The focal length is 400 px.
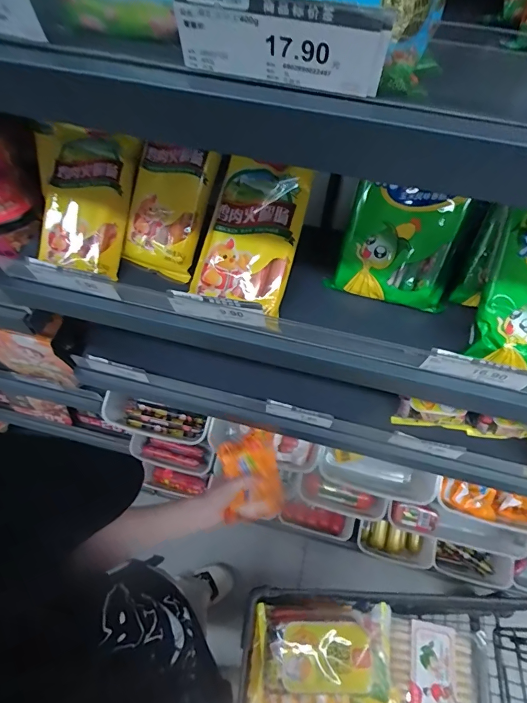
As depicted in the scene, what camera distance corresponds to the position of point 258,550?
124.0cm

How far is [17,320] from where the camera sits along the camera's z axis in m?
0.538

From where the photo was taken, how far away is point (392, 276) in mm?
434

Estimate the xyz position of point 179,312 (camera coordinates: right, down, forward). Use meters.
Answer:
(-0.090, -0.042, 0.432)

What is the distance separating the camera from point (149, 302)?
431 mm

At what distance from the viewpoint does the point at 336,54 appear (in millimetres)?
197

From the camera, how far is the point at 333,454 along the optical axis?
843mm

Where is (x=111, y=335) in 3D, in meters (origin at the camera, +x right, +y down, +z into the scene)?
(-0.258, -0.027, 0.686)

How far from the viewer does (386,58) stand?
197mm

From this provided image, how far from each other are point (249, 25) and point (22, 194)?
0.376 meters

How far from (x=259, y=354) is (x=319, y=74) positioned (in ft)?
0.989

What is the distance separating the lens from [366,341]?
42.4cm

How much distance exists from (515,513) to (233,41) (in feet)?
2.796

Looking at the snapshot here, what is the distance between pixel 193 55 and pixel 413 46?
114mm

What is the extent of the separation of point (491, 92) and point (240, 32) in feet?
0.560

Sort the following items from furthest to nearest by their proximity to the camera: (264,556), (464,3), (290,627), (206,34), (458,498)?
1. (264,556)
2. (458,498)
3. (290,627)
4. (464,3)
5. (206,34)

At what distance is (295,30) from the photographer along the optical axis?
19.2cm

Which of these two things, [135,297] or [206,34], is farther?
[135,297]

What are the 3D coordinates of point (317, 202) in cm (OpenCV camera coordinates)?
(6.1, -16.9, 45.6)

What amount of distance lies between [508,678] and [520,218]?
90.6 centimetres

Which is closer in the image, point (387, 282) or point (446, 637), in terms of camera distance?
point (387, 282)

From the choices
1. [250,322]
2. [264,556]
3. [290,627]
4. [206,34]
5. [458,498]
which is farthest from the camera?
[264,556]

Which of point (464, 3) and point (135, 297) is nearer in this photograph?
point (464, 3)
